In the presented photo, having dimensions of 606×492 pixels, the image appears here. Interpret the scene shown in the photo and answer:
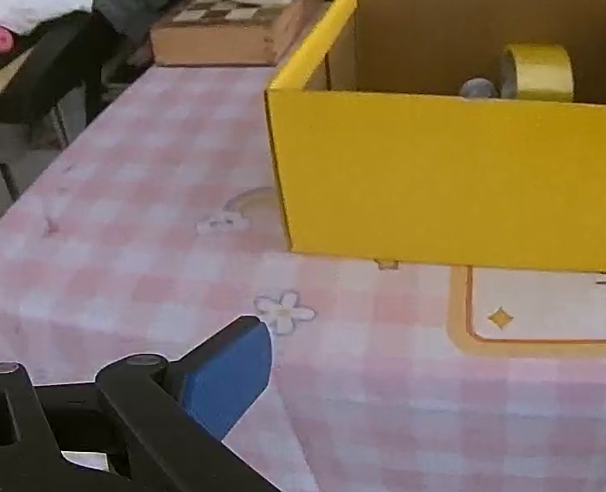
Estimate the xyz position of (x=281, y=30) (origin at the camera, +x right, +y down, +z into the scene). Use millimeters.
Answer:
(-28, -225, 664)

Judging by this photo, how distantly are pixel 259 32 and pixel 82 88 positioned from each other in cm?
40.1

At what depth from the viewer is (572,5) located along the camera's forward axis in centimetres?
45.7

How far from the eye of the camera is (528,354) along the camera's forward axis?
1.096ft

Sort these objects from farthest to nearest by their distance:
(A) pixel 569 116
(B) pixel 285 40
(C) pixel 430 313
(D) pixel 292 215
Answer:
(B) pixel 285 40 → (D) pixel 292 215 → (C) pixel 430 313 → (A) pixel 569 116

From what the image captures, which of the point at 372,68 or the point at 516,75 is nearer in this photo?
the point at 516,75

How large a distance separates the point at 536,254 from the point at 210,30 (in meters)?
0.434

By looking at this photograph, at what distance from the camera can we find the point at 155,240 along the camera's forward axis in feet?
1.484

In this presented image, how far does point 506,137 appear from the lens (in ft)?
1.070

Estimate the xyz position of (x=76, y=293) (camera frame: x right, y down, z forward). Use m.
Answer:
(-0.153, 0.034, 0.418)

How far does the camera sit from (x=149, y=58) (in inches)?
30.58

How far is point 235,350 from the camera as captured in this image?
12.7cm

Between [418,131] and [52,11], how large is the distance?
2.002 feet

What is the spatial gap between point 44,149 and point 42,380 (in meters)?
0.893

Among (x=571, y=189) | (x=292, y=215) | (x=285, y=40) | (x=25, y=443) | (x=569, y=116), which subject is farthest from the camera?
(x=285, y=40)

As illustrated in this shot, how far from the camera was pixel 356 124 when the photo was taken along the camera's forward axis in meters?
0.349

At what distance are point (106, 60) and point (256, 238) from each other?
0.509 metres

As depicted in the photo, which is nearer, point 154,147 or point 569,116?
point 569,116

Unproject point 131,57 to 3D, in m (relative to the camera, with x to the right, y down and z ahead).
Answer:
(-0.233, -0.237, 0.811)

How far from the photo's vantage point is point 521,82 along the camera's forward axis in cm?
43.1

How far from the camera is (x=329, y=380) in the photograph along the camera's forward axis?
0.354 m

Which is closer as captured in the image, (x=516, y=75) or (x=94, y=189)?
(x=516, y=75)

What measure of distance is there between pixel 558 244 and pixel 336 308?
0.138m
